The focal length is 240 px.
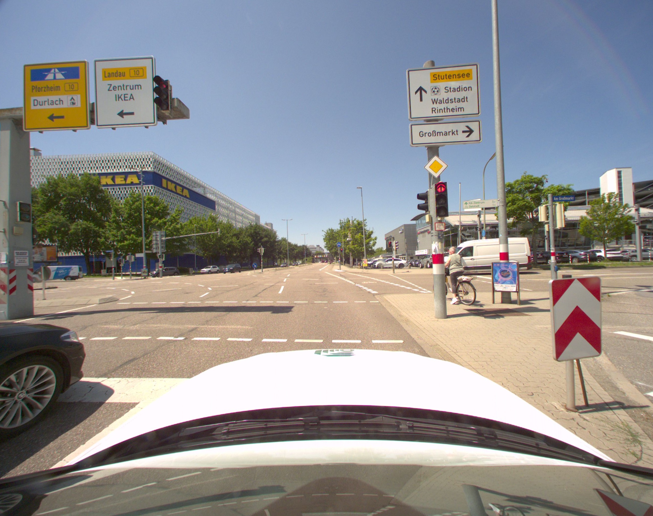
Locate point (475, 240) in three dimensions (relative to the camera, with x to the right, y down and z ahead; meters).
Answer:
(10.33, -1.14, 17.46)

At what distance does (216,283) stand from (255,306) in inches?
423

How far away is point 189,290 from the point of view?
1314 cm

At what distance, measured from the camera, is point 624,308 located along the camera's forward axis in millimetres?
6355

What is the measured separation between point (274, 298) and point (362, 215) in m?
22.8

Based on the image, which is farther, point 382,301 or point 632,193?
point 632,193

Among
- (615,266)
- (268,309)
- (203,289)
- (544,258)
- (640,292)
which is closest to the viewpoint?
(268,309)

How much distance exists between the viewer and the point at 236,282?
675 inches

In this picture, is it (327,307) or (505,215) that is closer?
(327,307)

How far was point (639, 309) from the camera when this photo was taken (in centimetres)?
627

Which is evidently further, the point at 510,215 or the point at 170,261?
the point at 170,261

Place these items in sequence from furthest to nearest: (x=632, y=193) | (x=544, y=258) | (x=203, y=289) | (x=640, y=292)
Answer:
(x=632, y=193), (x=544, y=258), (x=203, y=289), (x=640, y=292)

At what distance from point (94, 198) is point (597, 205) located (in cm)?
7452

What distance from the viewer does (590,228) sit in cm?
2518

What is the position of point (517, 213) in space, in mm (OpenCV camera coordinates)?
(15417, -3561, 20250)

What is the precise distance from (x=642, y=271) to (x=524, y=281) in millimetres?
9719

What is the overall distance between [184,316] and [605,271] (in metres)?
24.3

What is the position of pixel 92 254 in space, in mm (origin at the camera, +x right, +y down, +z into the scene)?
(-50349, -344, 51571)

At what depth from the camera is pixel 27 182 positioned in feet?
23.7

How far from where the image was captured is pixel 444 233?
48027 mm

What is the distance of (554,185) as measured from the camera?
19404 mm

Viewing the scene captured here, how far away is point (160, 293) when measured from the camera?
1229 centimetres

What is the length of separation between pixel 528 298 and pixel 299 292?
27.3ft
